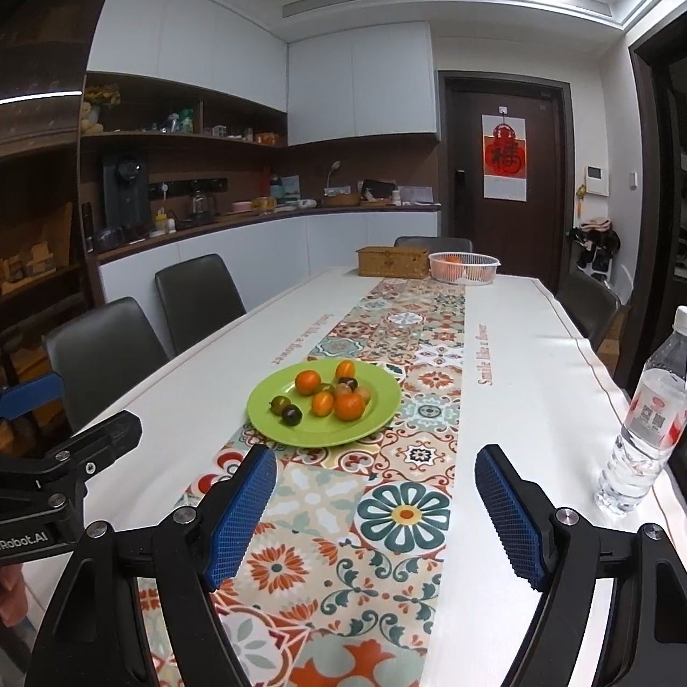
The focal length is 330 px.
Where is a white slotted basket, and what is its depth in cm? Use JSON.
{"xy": [464, 268], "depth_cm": 108.2}
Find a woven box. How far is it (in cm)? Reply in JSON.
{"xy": [392, 261], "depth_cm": 118.0}
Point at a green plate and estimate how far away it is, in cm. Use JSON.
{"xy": [371, 417], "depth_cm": 43.6}
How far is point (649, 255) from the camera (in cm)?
135.3
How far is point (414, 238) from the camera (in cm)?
147.1
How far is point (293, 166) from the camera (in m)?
2.24
